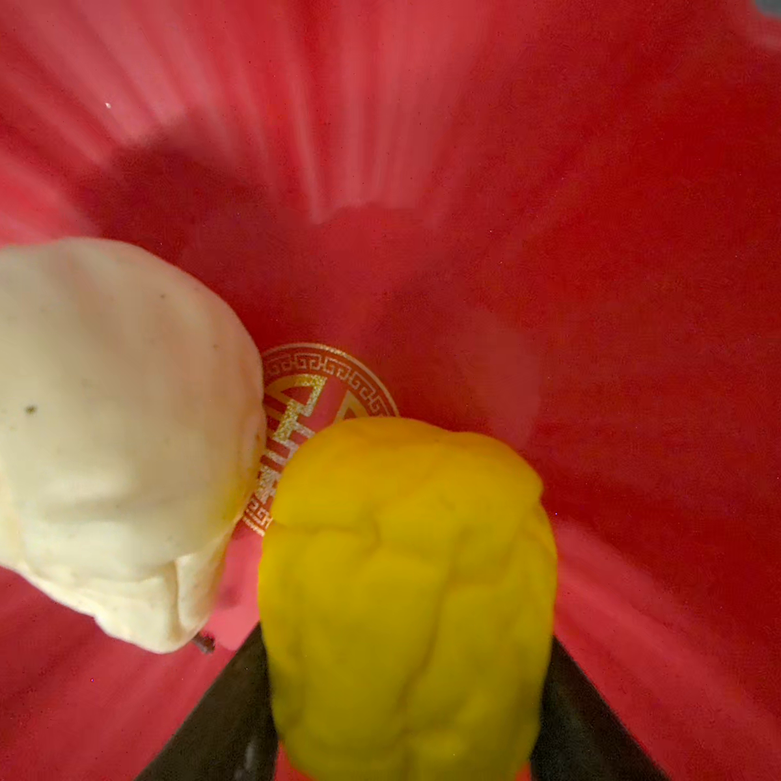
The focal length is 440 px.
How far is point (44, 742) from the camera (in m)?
0.119
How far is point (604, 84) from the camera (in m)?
0.080
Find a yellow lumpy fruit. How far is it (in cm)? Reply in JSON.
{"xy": [407, 582], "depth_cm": 6.9}
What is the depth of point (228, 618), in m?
0.142
